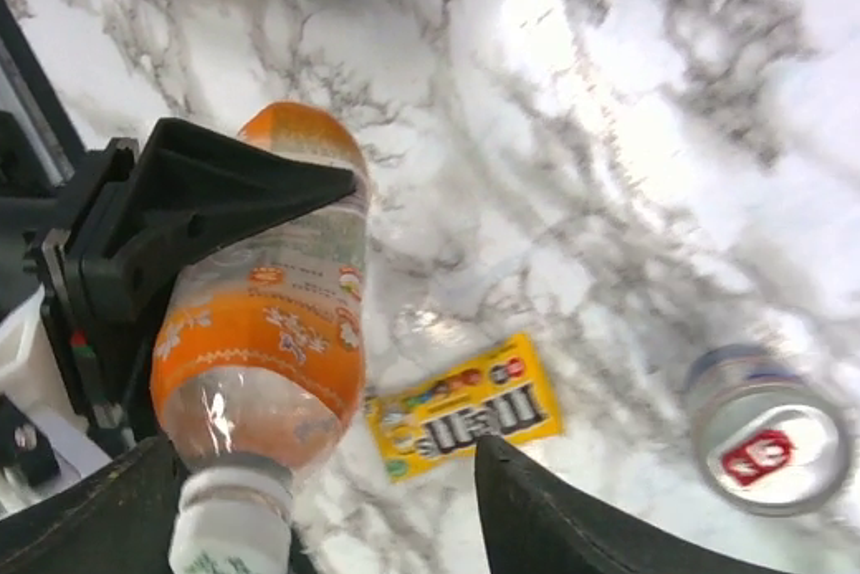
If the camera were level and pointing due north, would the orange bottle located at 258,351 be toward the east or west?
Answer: west
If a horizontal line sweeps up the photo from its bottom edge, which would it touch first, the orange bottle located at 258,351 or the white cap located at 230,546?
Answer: the white cap
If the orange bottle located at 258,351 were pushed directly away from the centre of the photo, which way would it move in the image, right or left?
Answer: left
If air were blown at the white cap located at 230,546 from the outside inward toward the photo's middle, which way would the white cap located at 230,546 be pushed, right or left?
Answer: right
